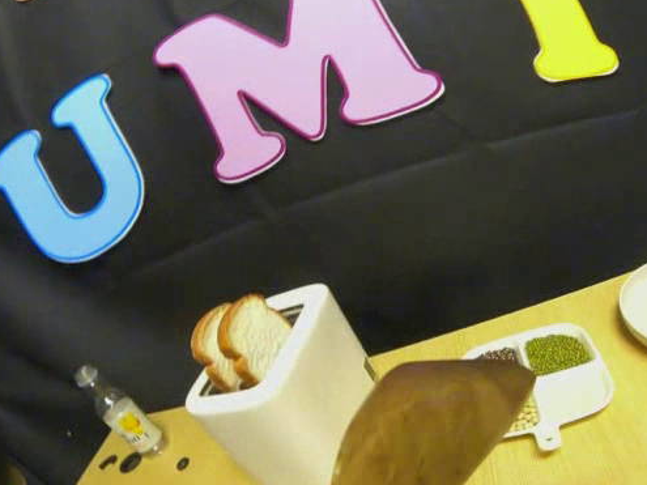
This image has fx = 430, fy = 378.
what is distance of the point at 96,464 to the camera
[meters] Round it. 0.61
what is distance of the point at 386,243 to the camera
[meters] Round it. 0.63
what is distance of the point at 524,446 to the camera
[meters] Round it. 0.31
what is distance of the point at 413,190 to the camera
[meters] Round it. 0.60
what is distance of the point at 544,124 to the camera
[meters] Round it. 0.55
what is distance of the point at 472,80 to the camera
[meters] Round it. 0.55
